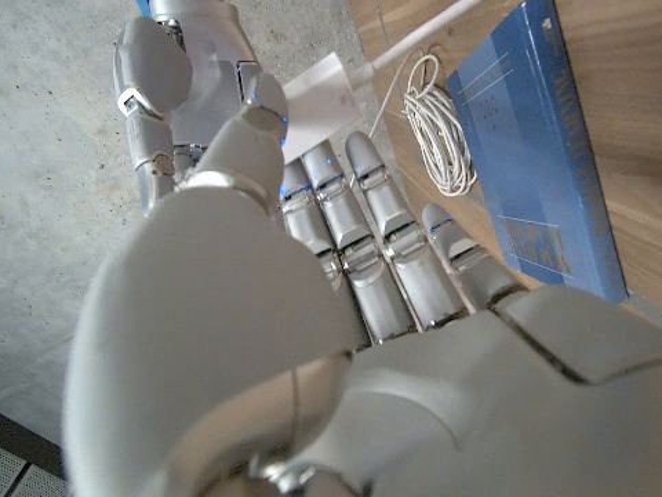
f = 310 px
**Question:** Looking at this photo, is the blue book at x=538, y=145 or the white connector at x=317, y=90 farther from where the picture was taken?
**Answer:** the blue book

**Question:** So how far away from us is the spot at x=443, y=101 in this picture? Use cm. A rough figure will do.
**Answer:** 42 cm

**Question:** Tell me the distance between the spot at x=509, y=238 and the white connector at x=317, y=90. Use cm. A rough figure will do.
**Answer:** 34 cm

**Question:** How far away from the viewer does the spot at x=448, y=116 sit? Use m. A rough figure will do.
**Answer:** 0.41 m

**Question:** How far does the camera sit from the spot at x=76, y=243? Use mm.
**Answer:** 898 mm

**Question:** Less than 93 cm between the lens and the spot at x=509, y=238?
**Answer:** yes

